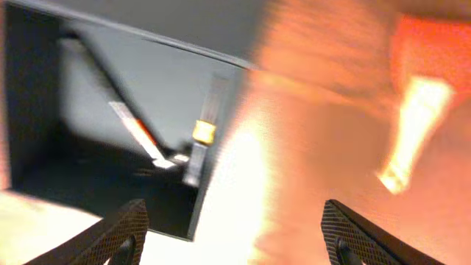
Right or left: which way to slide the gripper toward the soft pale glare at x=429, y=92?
Right.
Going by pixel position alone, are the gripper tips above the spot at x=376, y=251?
Yes.
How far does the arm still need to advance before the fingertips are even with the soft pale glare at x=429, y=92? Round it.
0.17 meters.
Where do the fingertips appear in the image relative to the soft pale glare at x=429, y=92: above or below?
Below.
